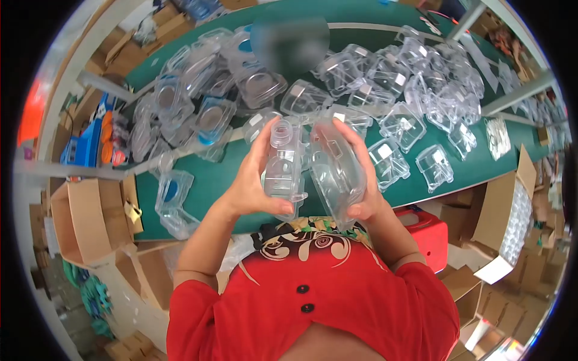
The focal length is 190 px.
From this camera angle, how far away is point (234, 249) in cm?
56.8

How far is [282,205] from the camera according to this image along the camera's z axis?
0.21 meters

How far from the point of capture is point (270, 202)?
216mm

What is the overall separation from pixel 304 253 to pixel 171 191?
1.653ft

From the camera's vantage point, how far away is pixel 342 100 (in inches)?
21.04

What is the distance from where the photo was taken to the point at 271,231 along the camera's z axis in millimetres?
419

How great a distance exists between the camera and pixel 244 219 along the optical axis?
0.50 metres

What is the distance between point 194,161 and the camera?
1.922 feet

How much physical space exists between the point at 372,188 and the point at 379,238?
4.78 inches

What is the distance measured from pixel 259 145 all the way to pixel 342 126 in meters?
0.11

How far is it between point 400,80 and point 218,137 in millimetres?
611

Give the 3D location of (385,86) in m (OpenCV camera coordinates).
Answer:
(0.295, -0.339, 0.487)

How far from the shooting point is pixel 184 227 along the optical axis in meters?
0.49

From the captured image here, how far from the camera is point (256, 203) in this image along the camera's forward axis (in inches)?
8.71

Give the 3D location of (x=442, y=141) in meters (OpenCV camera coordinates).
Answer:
(0.537, -0.176, 0.497)

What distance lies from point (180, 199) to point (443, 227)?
1.20 metres

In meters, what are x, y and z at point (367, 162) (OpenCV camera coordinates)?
(0.093, -0.035, 0.226)
